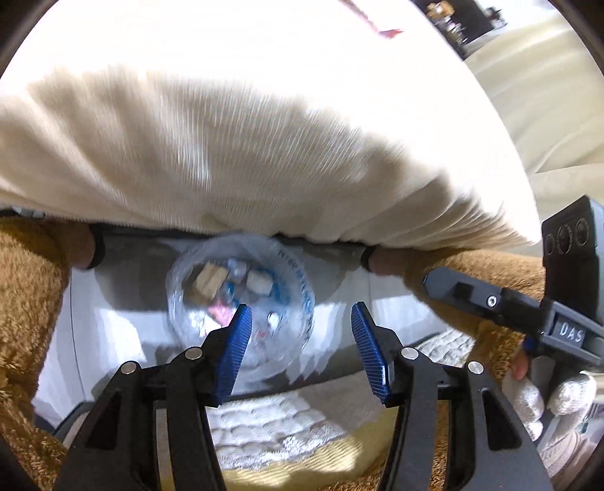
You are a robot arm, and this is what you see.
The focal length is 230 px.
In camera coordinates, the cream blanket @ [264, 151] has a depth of 8.9 centimetres.
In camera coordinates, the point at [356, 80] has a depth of 7.9 centimetres.
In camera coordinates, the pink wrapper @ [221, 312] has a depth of 42.9 centimetres.
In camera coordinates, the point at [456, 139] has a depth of 12.0 centimetres.
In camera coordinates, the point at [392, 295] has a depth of 68.6 centimetres.
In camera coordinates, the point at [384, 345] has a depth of 8.4 centimetres.
